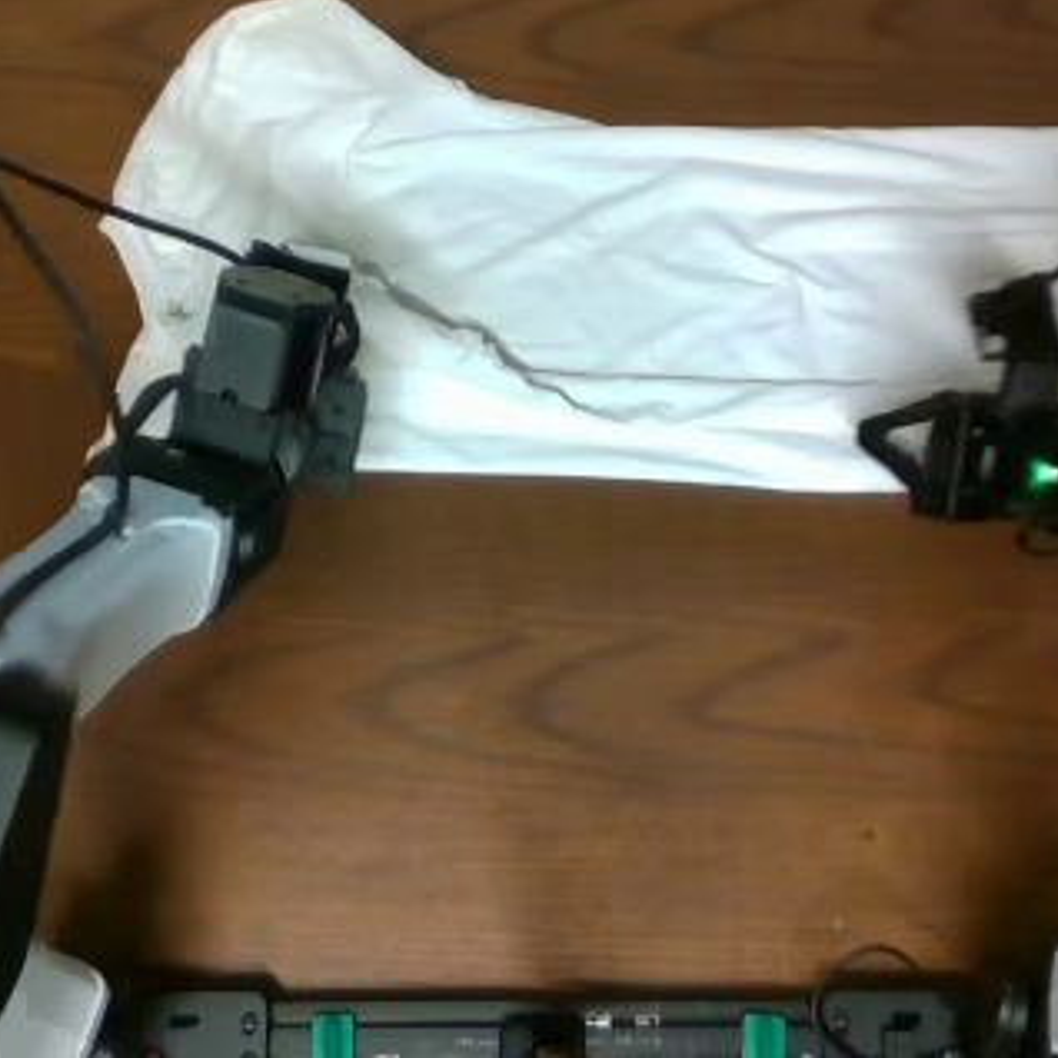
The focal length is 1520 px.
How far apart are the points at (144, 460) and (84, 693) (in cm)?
14.5
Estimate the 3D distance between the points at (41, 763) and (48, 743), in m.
0.006
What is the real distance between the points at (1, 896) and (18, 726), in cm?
5.4
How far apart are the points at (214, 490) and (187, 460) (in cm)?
3.1
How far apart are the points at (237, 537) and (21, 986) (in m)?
0.200
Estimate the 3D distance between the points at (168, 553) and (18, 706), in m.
0.147
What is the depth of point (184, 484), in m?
0.651
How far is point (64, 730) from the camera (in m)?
0.471
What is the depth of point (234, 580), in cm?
68.0
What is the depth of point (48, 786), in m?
0.473
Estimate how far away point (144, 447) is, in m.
0.678
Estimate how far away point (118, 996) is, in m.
0.707
